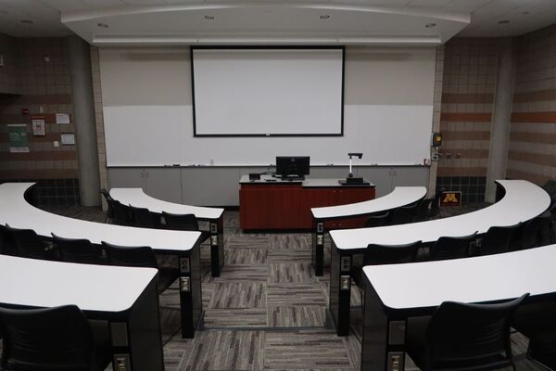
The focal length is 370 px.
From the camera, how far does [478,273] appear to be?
2.09m

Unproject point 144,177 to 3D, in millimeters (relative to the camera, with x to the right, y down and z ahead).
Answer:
(-2560, -151, 6980)

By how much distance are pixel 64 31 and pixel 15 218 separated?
447cm

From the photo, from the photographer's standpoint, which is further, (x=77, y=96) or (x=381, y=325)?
(x=77, y=96)

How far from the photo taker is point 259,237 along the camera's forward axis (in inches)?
213

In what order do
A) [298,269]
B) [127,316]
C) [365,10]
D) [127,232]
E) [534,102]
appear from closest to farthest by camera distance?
1. [127,316]
2. [127,232]
3. [298,269]
4. [365,10]
5. [534,102]

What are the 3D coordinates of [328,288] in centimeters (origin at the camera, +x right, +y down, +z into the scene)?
(52, 106, 375)

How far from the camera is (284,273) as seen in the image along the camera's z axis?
4.15 metres

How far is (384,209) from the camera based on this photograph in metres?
4.14

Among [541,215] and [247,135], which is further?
[247,135]

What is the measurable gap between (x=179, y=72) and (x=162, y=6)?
1826mm

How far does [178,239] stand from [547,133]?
662 centimetres

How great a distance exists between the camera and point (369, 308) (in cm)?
207

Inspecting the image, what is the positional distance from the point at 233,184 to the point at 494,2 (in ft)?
16.4

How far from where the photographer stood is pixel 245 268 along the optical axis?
4289 millimetres

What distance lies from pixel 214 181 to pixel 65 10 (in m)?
3.51

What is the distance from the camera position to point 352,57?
680cm

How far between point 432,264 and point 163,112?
5.95 meters

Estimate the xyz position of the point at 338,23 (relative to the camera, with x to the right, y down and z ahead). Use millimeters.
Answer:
(938, -2500, 5645)

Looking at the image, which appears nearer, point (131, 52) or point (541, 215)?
point (541, 215)

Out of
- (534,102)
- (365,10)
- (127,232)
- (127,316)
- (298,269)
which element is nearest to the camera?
(127,316)

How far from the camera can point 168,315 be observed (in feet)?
10.5

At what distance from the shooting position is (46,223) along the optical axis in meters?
3.40
